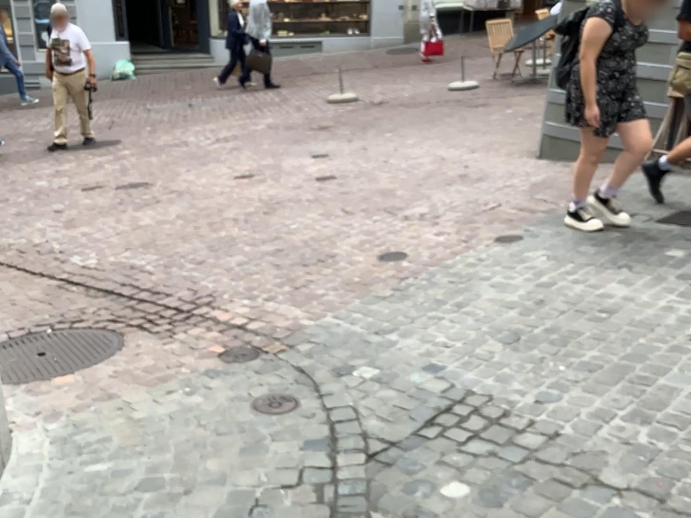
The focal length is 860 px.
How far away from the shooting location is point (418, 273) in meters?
4.67

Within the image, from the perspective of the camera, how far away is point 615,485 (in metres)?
2.49

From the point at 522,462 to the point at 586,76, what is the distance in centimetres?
265

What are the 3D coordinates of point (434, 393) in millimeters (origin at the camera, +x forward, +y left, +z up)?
(3227, -332, -502)

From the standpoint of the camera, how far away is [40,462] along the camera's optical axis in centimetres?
286

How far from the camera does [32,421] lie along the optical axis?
3.25 meters

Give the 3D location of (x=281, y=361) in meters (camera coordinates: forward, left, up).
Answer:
(3.74, 0.27, -0.44)

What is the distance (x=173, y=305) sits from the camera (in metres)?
4.61

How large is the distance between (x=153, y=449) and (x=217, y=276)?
2.07 meters

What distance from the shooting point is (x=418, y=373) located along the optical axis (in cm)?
342

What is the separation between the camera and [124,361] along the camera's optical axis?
3914 millimetres

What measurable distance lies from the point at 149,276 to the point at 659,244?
285 cm

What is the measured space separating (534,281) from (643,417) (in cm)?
149

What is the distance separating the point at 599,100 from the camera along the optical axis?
4670mm

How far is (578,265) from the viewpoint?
442 cm

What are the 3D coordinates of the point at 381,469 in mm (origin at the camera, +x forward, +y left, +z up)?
(2717, -115, -659)

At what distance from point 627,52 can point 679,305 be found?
4.96 ft
